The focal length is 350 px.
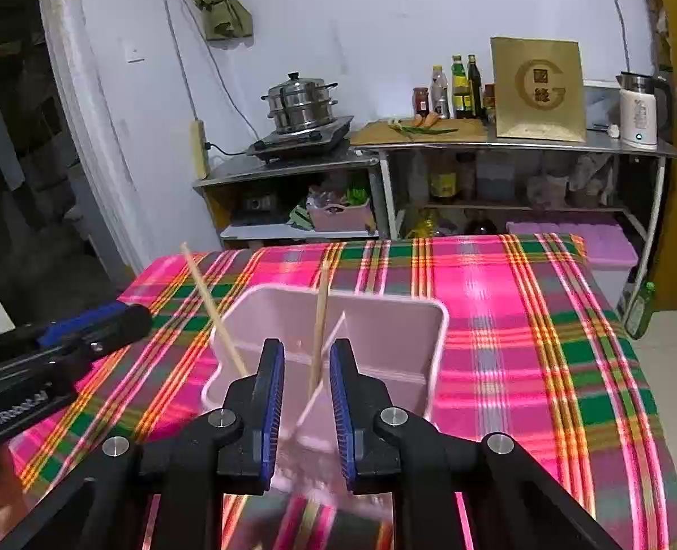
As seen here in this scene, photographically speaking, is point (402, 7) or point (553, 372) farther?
point (402, 7)

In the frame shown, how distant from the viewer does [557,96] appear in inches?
30.00

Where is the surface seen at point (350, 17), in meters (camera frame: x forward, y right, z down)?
(1.158, 0.079, -1.063)

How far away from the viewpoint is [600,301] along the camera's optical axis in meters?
0.34

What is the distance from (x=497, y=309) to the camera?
1.255ft

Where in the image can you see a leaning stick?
[210,308]

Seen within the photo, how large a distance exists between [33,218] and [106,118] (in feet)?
7.19

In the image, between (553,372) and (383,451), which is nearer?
(383,451)

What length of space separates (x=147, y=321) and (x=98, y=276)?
2.68 m

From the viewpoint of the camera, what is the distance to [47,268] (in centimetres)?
227.7

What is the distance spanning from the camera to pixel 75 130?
2.951 ft

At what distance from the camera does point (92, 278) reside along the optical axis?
2224mm

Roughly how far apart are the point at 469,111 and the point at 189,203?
1.17 metres

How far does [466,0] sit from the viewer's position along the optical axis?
98.4 cm

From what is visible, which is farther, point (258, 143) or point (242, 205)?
point (242, 205)

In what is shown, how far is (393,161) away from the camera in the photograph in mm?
1147

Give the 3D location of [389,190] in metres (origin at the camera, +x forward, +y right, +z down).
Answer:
(1.116, 0.169, -0.276)

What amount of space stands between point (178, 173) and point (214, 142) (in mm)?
246
